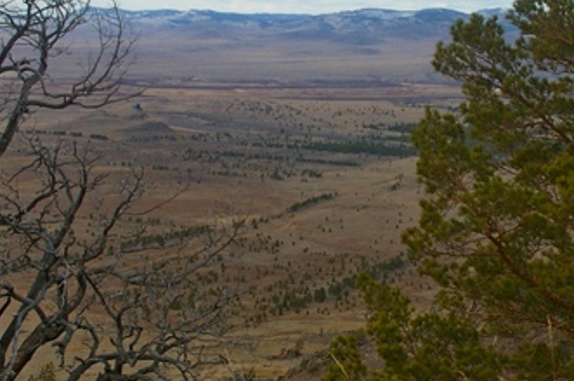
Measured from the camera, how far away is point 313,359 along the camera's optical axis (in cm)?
1884

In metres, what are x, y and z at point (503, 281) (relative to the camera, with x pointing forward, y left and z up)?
(8.84, -2.37, -0.99)

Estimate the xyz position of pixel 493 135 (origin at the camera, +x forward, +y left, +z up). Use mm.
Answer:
(10508, -2707, 715)

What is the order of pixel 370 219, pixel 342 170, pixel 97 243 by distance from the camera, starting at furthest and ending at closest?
pixel 342 170 > pixel 370 219 > pixel 97 243

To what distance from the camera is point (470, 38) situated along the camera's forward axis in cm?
1113

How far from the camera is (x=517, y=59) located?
36.7 feet

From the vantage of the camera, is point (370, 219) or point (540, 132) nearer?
point (540, 132)

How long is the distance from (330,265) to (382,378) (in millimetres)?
21413

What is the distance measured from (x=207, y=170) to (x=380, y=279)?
24.3 metres

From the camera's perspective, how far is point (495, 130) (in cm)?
1063

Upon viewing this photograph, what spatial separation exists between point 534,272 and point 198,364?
148 inches

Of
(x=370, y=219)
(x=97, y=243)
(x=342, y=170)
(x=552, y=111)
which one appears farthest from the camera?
(x=342, y=170)

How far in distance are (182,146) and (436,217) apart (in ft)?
165

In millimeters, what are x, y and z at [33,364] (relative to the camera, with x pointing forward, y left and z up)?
(17851, 5274, -3633)

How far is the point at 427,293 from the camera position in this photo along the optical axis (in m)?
25.3

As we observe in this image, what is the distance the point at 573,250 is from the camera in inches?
344

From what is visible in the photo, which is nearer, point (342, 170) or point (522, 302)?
point (522, 302)

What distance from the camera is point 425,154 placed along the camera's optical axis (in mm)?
9854

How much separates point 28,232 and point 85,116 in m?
67.1

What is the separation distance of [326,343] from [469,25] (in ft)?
36.4

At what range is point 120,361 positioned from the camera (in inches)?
286

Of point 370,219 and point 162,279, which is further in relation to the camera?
point 370,219

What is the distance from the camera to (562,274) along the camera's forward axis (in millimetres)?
8282
